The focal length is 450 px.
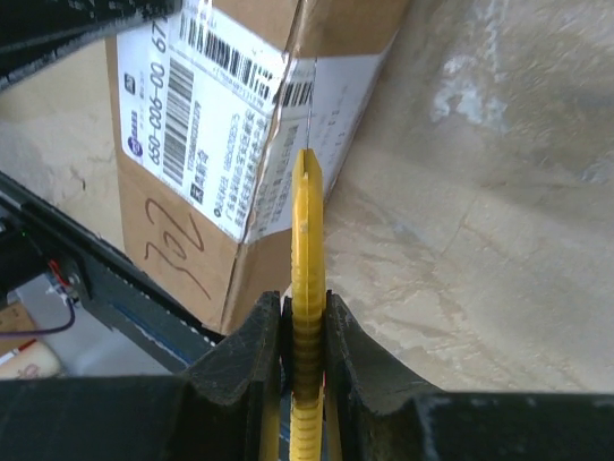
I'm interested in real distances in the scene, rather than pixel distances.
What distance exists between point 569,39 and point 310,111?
81 millimetres

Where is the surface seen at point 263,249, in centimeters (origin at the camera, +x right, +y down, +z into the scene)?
(-1.8, 0.8, 18.1)

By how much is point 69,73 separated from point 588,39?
1.064 ft

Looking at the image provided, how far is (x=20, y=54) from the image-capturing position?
12.9 cm

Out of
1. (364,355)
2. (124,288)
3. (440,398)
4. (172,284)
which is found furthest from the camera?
(124,288)

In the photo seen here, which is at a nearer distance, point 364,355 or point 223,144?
point 364,355

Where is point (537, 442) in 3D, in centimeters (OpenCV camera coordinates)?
(1.6, 1.5, 3.1)

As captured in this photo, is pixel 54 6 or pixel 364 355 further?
pixel 54 6

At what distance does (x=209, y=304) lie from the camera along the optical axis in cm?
20.7

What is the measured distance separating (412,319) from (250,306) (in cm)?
8.6

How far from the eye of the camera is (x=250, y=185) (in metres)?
0.149

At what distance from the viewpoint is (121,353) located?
0.586m

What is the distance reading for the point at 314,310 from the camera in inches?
4.68

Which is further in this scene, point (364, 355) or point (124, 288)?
point (124, 288)

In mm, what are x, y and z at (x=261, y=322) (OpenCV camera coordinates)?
(-12, 23, 112)

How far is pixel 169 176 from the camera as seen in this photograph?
6.89 inches

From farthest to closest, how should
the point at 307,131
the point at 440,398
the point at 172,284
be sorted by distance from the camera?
1. the point at 172,284
2. the point at 307,131
3. the point at 440,398

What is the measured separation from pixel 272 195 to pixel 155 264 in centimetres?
9.7

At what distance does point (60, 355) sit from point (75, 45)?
89.4 centimetres

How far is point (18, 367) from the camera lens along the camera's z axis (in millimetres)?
853

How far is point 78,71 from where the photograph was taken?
1.037 ft

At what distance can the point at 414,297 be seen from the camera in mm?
226

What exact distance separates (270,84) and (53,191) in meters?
0.425
